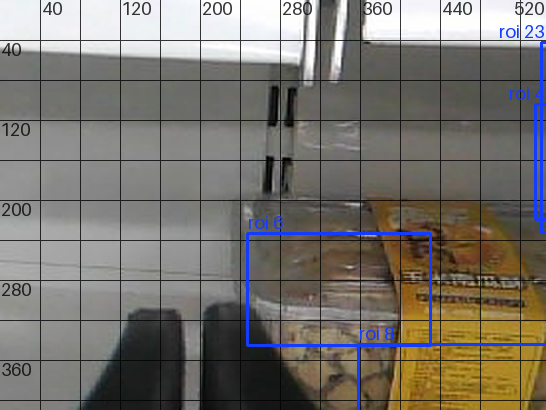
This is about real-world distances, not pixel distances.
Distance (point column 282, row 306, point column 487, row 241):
5.5 inches.
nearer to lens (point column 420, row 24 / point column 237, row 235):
Point column 420, row 24.
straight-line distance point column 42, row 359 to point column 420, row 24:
16.7 inches.
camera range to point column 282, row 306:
20.3 inches.
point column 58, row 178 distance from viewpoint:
25.8 inches.
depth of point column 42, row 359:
23.9 inches.
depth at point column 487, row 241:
22.9 inches.
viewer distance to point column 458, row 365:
20.6 inches.
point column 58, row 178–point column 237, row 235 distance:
5.5 inches.
